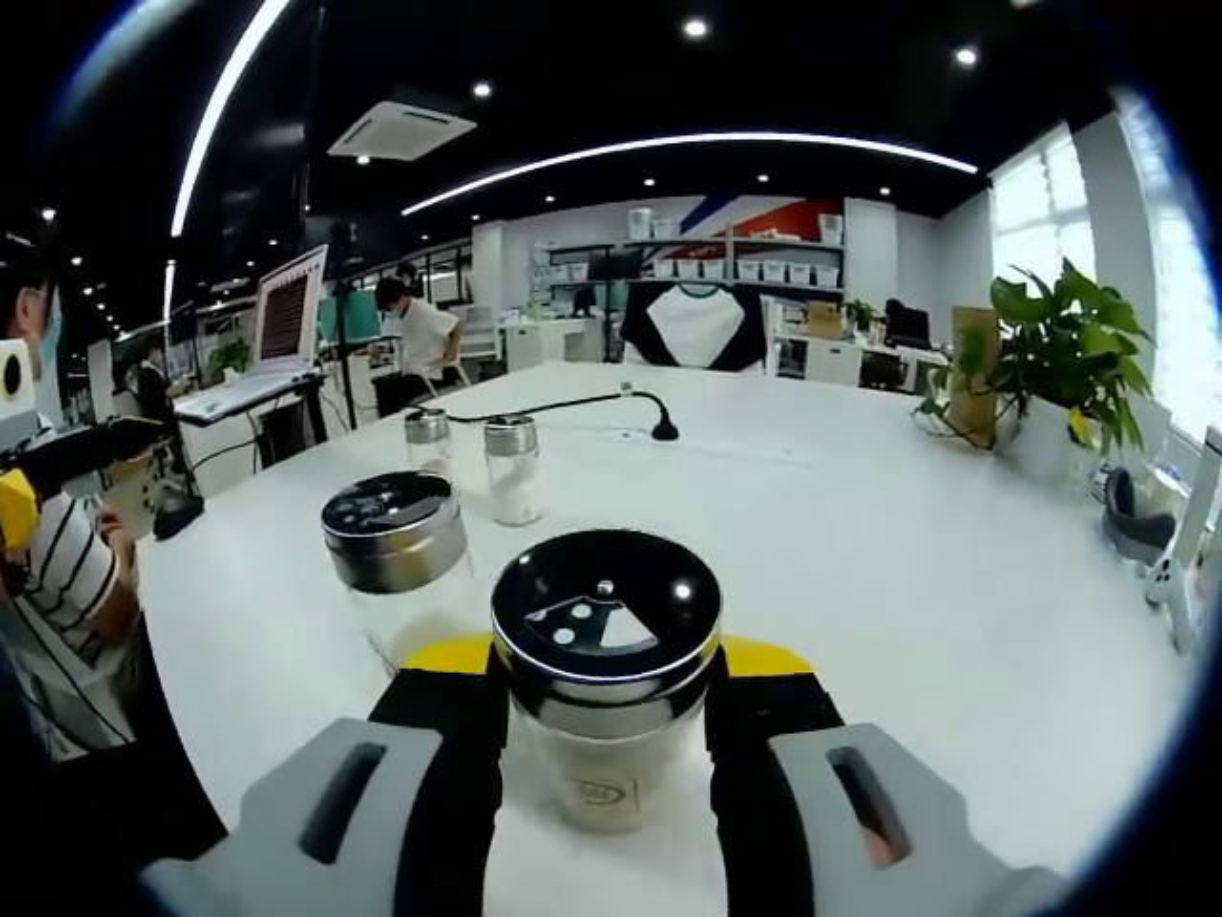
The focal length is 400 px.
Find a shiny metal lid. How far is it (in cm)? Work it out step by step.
Position in the image: (510, 434)
Edges: (485, 435), (537, 435)
Size in the image = 537 − 485 = 52 px
True size ≈ 4.2 cm
Depth = focal length × true size ÷ size in the image = 400 × 4.2 ÷ 52 = 32.3 cm
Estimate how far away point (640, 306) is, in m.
1.26
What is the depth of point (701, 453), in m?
0.49
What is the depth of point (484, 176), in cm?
357.0
